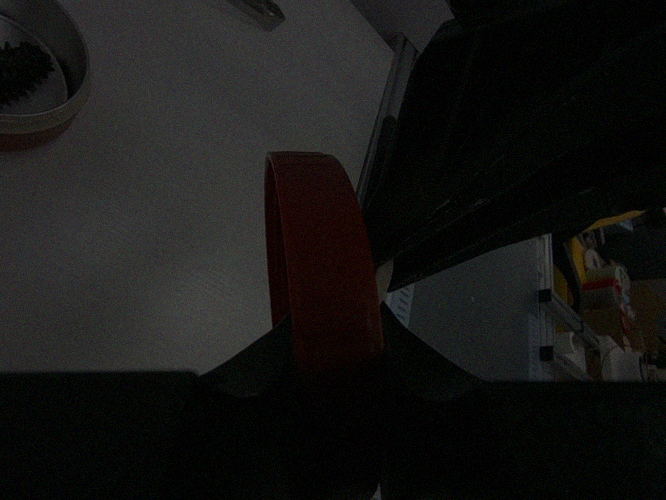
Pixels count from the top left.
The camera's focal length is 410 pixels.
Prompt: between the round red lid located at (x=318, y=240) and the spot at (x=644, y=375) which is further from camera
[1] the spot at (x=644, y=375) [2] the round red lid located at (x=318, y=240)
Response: 1

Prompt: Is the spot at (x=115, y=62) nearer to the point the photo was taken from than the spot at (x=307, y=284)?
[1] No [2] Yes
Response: 1

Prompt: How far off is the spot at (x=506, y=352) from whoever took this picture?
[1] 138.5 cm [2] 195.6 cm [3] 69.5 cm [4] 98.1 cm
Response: 3

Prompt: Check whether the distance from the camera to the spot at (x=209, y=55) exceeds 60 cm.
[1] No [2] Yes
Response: 1

